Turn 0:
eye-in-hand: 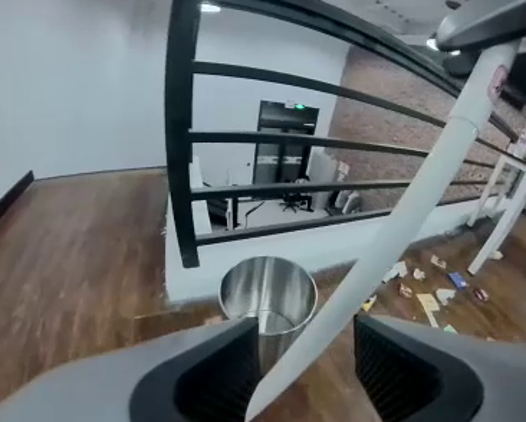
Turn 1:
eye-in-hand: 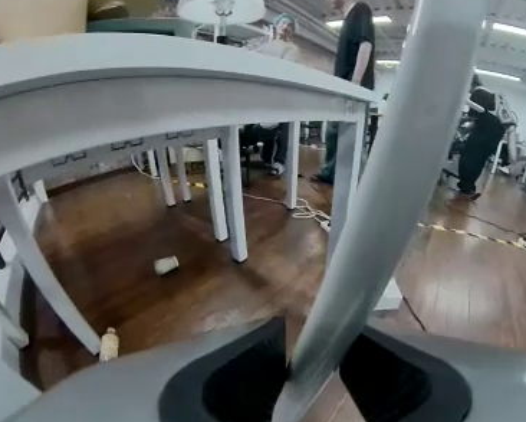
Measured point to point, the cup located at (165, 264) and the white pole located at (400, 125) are 1.1 metres apart.
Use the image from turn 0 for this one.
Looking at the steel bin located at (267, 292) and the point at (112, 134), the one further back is the point at (112, 134).
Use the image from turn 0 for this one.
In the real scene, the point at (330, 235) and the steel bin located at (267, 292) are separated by 0.5 metres, point to point.
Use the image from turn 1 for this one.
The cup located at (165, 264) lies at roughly 1.0 metres from the camera.
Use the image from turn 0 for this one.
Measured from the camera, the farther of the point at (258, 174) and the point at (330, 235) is the point at (258, 174).
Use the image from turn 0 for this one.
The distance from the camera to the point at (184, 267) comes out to 0.8 metres.
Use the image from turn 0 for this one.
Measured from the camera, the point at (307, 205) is 7.1 metres away.
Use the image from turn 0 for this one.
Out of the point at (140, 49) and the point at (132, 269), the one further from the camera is the point at (140, 49).
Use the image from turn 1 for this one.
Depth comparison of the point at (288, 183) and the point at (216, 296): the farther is the point at (288, 183).
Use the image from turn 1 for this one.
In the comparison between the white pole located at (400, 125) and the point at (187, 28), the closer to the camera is the white pole located at (400, 125).
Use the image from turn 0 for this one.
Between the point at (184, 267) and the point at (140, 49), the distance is 5.3 metres.
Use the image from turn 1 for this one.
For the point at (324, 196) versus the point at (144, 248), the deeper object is the point at (324, 196).
